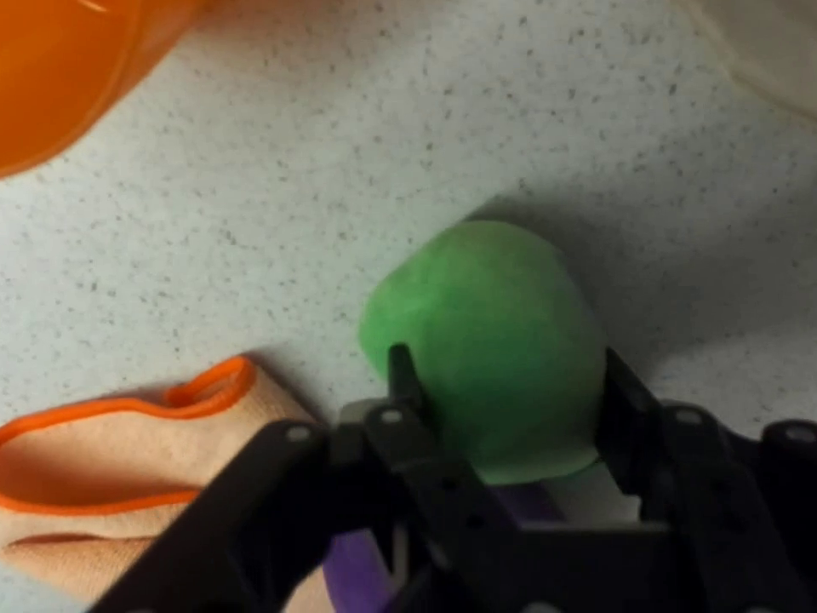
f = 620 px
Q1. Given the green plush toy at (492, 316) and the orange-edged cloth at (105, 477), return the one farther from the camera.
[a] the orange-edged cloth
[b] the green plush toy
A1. a

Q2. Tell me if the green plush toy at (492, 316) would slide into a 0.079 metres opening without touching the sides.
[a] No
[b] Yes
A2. b

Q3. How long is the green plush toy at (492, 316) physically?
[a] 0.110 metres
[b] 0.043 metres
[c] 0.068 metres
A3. c

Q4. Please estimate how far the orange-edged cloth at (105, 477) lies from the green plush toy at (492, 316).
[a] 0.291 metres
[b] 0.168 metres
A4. b

